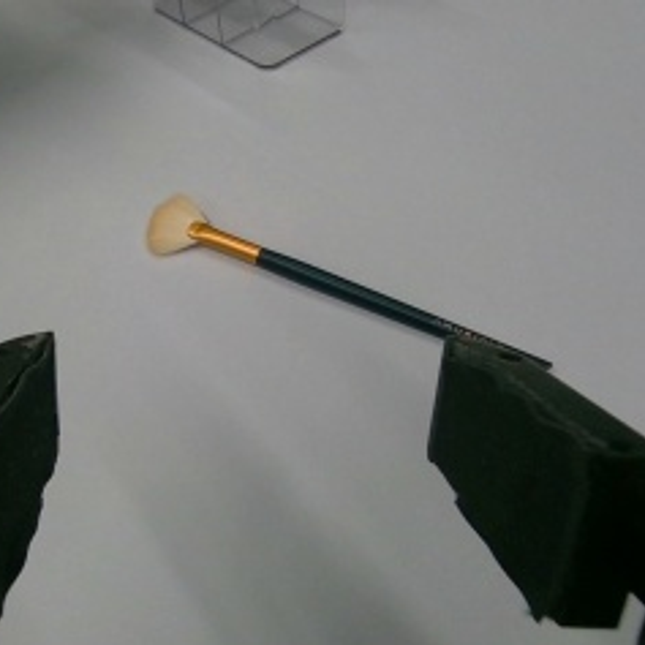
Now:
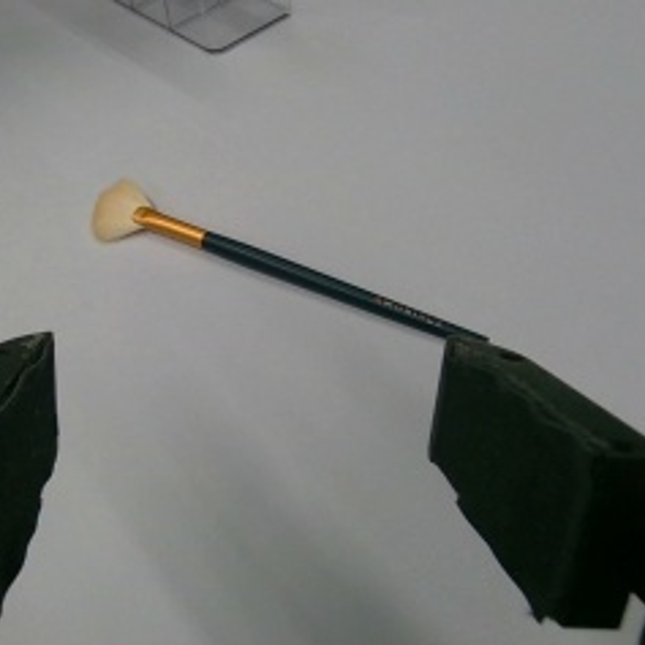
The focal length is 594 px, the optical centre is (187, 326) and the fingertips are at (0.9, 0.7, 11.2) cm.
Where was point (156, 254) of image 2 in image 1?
[209, 269]
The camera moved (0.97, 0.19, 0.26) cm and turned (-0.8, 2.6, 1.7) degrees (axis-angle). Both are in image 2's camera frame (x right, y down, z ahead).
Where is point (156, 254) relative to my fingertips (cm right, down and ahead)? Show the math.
Match in image 1: (209, 269)
Lens distortion: small
Without the rotation = (209, 269) rotated by (0.8, -2.6, -1.7) degrees = (180, 260)
Parallax in x = 180 - 156 = 24 px
Pixels from centre = 180 - 187 = -7 px
Depth = (focal length × move right - pixels from centre × move ahead) / parallax = (594 × 0.97 - (-7) × 0.26) / 24 = (576.18 - (-1.82)) / 24 = 578 / 24 = 24.1 cm
Right of the camera = (x - centre x) × depth / focal length = (156 - 187) × 24.1 / 594 = -1.3 cm
Down from the camera = (y - centre y) × depth / focal length = (254 - 326) × 24.1 / 594 = -2.9 cm
Offset = (right, down, depth) - fingertips = (-1.3, -2.9, 24.1) - (0.9, 0.7, 11.2) = (-2.2, -3.6, 12.9) cm
If I closed now, would that point be between the fingertips? no
